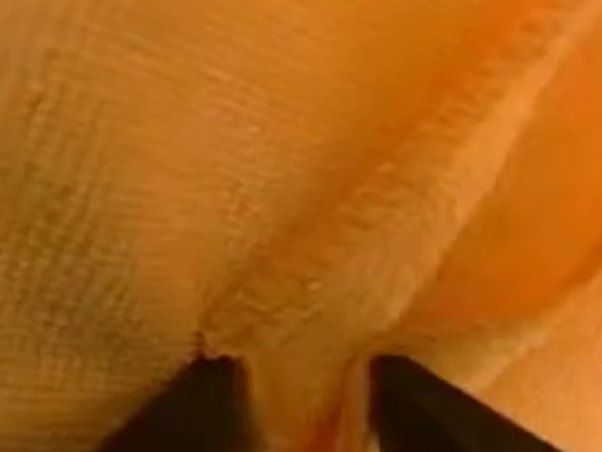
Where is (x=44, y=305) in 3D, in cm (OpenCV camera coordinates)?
(-3.3, 1.0, 9.8)

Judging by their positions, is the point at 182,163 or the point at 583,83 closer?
the point at 182,163

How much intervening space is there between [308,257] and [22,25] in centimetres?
4.7

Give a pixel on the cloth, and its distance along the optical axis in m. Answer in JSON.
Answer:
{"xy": [293, 383], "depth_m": 0.111}

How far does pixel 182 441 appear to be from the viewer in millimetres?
77

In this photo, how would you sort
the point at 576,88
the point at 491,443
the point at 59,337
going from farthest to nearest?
the point at 576,88, the point at 59,337, the point at 491,443

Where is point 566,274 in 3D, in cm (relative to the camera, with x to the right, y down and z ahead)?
(4.1, 0.8, 12.5)

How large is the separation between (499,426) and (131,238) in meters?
0.049

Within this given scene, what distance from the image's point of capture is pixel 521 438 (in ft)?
0.266

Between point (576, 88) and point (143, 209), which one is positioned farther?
point (576, 88)

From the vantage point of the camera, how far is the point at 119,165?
0.321 ft

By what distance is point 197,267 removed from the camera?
0.343ft

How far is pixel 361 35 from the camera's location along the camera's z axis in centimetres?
10.7

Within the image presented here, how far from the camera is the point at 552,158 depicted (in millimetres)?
122

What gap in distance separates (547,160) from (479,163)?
13 mm

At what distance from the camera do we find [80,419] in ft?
0.340

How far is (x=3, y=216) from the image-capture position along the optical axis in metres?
0.095
